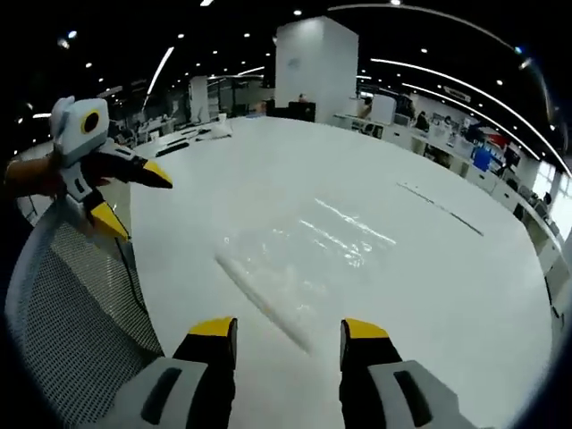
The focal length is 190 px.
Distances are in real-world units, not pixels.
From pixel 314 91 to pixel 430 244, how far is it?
8.725 ft

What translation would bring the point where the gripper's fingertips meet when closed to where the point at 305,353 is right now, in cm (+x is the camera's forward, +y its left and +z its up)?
(1.9, -0.6, -6.0)

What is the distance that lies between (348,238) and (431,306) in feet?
0.521

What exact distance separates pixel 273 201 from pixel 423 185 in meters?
0.469

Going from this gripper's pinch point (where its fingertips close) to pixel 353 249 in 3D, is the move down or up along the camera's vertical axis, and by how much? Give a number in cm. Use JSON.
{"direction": "up", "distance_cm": 2.6}

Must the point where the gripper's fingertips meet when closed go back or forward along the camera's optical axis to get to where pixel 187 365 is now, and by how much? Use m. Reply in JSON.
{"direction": "back", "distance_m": 0.075}

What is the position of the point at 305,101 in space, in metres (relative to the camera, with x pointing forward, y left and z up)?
(2.211, -0.256, 1.796)

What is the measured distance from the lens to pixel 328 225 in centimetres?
29.3

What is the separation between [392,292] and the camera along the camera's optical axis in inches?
7.67

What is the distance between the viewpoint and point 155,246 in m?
0.244

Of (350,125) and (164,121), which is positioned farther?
(164,121)

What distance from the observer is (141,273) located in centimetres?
20.2

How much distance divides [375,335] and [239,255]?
0.197m

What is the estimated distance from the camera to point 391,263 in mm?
231

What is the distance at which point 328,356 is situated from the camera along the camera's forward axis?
0.143m

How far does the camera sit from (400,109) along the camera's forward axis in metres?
2.736

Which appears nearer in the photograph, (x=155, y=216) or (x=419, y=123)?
(x=155, y=216)

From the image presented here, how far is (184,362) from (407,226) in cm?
36.6

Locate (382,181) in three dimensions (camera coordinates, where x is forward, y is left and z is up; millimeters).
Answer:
(443, -251, 124)

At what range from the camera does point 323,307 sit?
0.185 metres

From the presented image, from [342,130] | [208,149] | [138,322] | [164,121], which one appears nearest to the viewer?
[138,322]

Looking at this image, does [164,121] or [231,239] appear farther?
[164,121]

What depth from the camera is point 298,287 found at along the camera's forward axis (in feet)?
0.675

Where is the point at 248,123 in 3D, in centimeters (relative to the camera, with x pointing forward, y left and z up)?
(116.2, 26.9, 74.0)

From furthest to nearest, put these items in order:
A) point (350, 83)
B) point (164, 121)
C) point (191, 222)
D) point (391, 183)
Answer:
point (164, 121) → point (350, 83) → point (391, 183) → point (191, 222)

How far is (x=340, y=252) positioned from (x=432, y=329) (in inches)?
6.45

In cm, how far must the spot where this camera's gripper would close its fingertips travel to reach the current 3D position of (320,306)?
7.0
